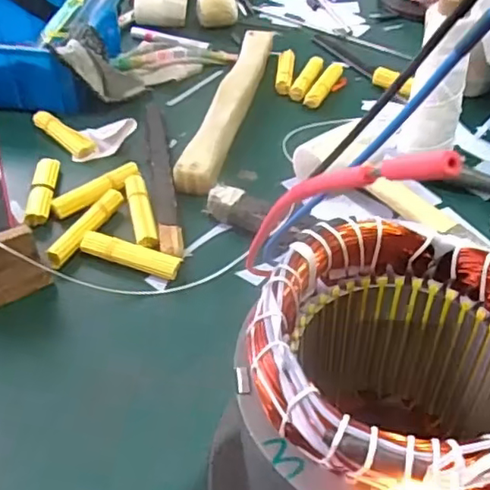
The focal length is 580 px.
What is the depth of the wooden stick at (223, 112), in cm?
70.8
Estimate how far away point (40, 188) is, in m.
0.588
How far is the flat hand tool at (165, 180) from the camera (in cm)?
61.7
